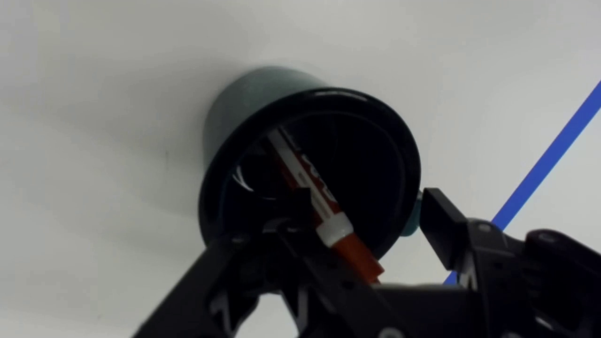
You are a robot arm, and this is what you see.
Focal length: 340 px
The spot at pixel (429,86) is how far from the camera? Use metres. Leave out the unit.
0.25

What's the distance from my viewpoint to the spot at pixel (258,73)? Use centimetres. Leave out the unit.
21

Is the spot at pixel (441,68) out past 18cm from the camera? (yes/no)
Yes

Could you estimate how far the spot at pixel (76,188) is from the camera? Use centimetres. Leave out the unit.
21

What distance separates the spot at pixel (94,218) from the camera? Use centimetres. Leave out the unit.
22

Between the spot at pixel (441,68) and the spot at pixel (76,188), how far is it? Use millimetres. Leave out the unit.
256

